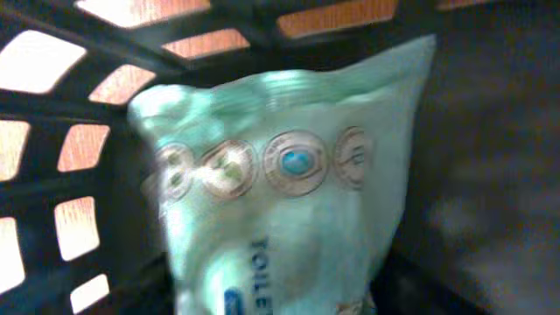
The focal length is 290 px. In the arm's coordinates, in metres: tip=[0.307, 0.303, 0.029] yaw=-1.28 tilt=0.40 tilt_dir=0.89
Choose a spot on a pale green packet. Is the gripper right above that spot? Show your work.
Pale green packet: at (280, 210)
Going straight down, the gripper lands at: (278, 258)
Offset right in the picture ~ 0.005 m
Offset up in the picture ~ 0.025 m
Picture right, in the arm's axes = (cos(yaw), sin(yaw)) = (cos(-1.28), sin(-1.28)) = (0.287, -0.958)
Picture up, in the arm's axes = (-sin(yaw), cos(yaw)) = (0.958, 0.287)
Move = offset right * picture right + offset up * picture up = 0.005 * (0.287, -0.958) + 0.025 * (0.958, 0.287) = (0.025, 0.002) m
Goal = tip + move = (0.307, 0.303) + (0.025, 0.002) = (0.332, 0.305) m
Distance to move = sqrt(0.025**2 + 0.002**2) = 0.025 m
Lined up (within 0.02 m)? 0.025 >= 0.02, so no
